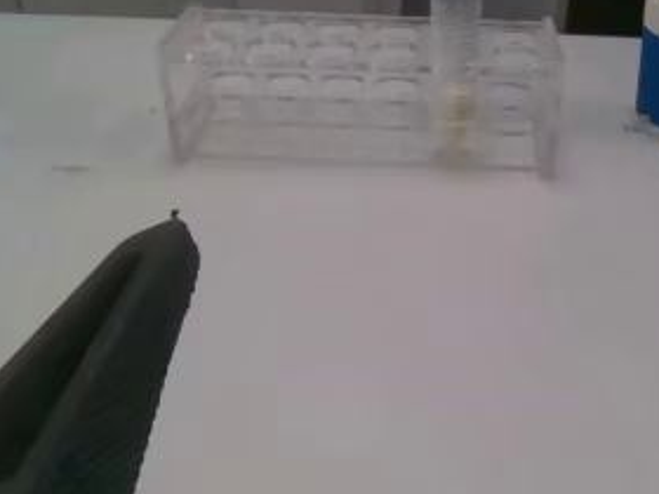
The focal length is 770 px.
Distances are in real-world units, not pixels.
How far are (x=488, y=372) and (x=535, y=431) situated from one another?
0.04m

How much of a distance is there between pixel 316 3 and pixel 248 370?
1.00 m

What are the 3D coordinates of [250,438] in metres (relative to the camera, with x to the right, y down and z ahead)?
(-0.032, 0.079, 0.317)

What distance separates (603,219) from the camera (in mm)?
430

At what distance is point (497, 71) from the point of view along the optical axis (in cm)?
47.2

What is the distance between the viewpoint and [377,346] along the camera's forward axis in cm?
35.6

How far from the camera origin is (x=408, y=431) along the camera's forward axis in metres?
0.32

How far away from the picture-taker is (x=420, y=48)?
496mm

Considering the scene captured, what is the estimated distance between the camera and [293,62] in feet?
1.56

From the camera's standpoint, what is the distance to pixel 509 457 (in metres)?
0.30

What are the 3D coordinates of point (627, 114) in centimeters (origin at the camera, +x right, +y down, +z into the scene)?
(21.4, -9.6, 53.1)

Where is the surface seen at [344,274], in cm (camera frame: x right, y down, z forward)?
(0.9, 1.5, 40.2)

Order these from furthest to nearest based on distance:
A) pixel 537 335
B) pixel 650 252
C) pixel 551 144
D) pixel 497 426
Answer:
pixel 551 144
pixel 650 252
pixel 537 335
pixel 497 426

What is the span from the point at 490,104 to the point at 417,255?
115 mm

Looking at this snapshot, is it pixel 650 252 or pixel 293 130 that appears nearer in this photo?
pixel 650 252

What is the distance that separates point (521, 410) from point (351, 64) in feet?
0.82

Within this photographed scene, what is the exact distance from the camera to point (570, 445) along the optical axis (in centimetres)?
30.3

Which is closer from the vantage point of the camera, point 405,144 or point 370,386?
point 370,386

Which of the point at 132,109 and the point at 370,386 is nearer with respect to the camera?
the point at 370,386

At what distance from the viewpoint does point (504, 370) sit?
0.34 meters

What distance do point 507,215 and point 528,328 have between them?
96 millimetres

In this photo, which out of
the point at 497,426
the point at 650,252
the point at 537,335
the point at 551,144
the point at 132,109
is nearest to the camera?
the point at 497,426

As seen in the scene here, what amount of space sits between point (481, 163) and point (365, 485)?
0.817 ft
